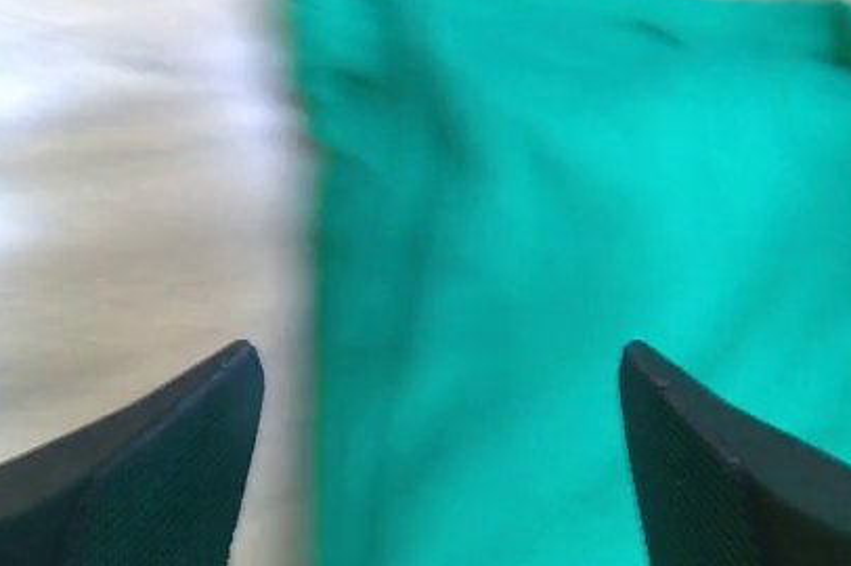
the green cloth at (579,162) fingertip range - 4 inches
